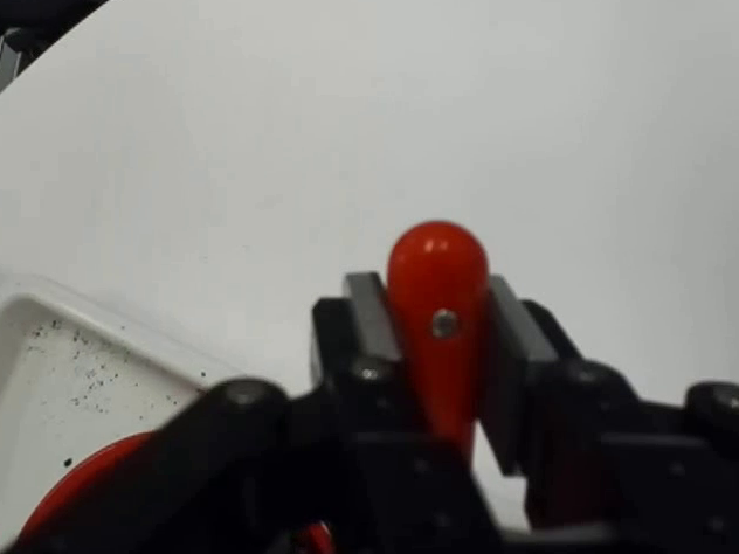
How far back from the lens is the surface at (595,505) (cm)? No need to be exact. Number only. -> 11
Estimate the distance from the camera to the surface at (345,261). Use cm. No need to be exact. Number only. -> 38
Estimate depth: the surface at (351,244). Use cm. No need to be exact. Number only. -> 38
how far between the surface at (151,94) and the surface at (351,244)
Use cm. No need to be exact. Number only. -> 16
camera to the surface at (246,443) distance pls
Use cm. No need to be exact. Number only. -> 11
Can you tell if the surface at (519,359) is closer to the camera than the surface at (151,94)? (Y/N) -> Y.
